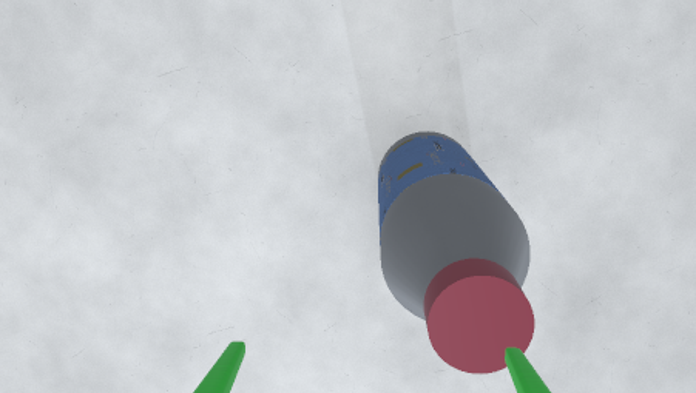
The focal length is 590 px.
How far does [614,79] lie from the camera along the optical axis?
318 millimetres

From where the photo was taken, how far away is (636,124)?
324 mm

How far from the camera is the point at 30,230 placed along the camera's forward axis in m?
0.355

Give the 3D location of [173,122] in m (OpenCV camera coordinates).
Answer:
(-0.099, -0.042, 0.334)

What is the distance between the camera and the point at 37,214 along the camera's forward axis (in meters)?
0.352

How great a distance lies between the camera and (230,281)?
0.359m

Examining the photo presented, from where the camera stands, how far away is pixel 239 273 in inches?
14.06

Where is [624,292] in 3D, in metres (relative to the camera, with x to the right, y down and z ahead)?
(0.162, 0.055, 0.350)

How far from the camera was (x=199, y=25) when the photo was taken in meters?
0.319

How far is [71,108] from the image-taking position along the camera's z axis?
1.097 feet

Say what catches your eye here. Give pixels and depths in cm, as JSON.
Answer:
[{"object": "bottle", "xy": [456, 248], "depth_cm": 18.8}]
